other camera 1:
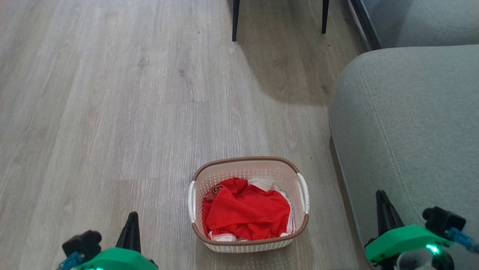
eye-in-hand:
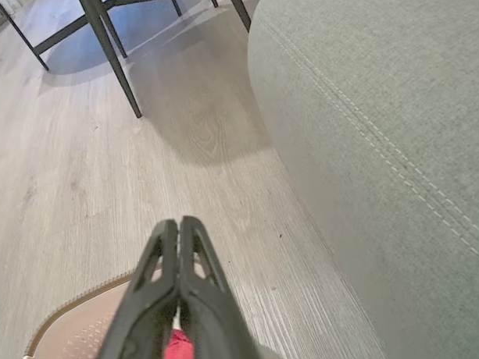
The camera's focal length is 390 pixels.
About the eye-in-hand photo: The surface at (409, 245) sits 273 millimeters from the camera.
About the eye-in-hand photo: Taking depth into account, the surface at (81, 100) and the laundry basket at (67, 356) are 1023 millimeters apart.
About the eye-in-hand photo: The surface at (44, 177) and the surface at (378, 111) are 1016 millimeters apart.
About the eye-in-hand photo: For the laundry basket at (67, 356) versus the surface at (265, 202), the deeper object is the surface at (265, 202).
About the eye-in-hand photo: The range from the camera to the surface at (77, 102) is 1334 millimeters.
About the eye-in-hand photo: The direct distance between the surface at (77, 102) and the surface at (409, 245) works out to 1312 millimeters.
